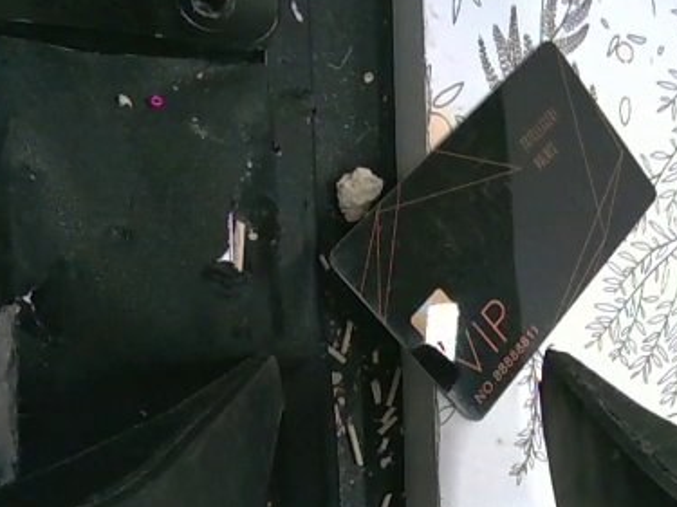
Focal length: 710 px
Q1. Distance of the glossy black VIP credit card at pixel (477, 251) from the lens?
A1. 169 mm

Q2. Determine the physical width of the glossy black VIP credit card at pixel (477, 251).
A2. 53 mm

